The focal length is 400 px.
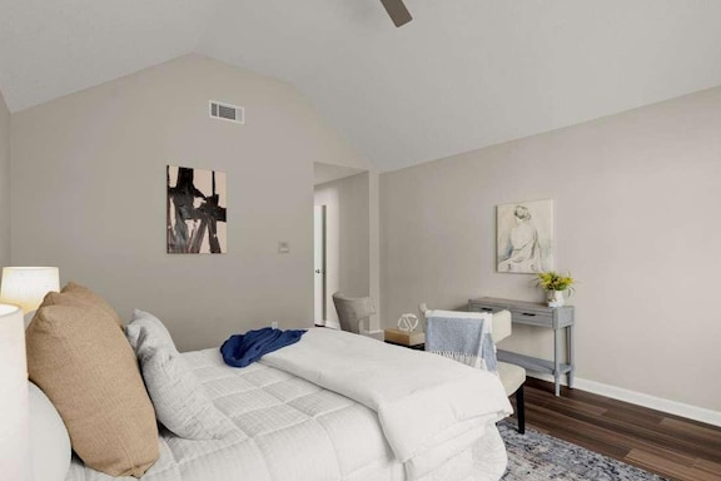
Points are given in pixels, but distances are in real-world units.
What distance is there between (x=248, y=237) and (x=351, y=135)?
6.26 feet

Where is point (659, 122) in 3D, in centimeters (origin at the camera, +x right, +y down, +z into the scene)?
(234, -93, 316)

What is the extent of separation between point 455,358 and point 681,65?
104 inches

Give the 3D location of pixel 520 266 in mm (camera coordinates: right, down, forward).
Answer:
(1577, 255, 3952)

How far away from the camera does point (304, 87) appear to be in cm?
468

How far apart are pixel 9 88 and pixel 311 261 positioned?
9.90 ft

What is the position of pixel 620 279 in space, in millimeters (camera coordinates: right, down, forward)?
(2162, 330, 3338)

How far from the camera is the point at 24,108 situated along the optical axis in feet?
10.2

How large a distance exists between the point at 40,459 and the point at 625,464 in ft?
9.17

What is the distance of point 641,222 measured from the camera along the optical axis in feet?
10.6

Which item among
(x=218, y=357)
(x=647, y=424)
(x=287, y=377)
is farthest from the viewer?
(x=647, y=424)

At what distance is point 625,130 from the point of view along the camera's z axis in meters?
3.32

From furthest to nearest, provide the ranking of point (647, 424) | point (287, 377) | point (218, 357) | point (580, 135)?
point (580, 135), point (647, 424), point (218, 357), point (287, 377)

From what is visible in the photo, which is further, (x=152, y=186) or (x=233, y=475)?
(x=152, y=186)

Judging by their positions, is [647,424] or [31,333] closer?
[31,333]

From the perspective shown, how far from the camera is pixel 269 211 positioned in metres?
4.43

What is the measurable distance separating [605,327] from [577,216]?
0.99 metres

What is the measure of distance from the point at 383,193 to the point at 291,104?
171 centimetres

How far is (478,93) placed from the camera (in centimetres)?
378

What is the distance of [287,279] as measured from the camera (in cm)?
455

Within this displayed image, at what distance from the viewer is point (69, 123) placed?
3.33 meters

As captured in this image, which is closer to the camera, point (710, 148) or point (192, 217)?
point (710, 148)

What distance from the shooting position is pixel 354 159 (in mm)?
5309
